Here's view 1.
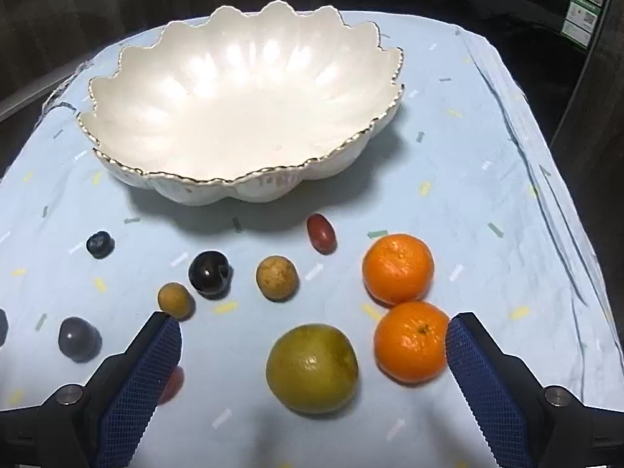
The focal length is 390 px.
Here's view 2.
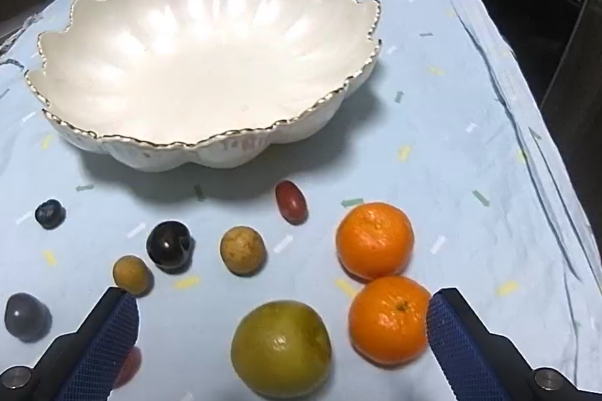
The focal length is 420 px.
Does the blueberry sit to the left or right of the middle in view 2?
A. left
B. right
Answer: A. left
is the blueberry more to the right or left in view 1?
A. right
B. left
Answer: B. left
